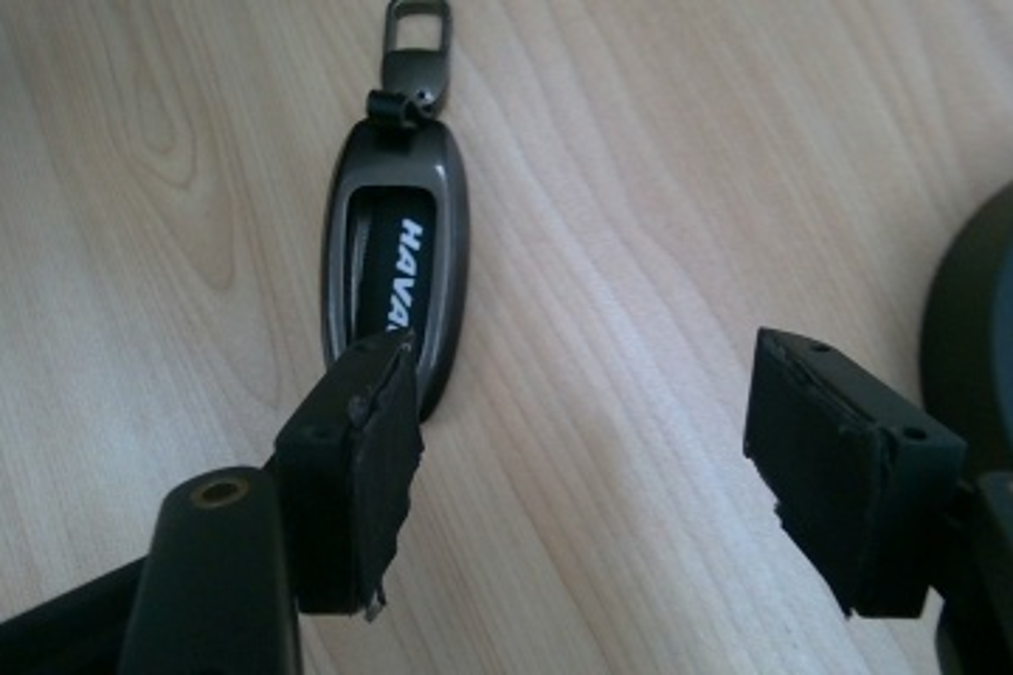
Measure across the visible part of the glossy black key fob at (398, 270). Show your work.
Actual span ~ 3.9 cm
Edges: (325, 270), (465, 270)
Span in pixels = 465 - 325 = 140 px
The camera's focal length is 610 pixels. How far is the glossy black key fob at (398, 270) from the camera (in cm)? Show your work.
Distance = focal length * actual span / span in pixels = 610 * 3.9 / 140 = 17.0 cm
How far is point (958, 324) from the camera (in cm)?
16.5
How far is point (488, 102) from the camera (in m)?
0.19
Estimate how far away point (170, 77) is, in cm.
19.6
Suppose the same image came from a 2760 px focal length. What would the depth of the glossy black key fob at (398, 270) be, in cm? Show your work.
Distance = focal length * actual span / span in pixels = 2760 * 3.9 / 140 = 76.9 cm
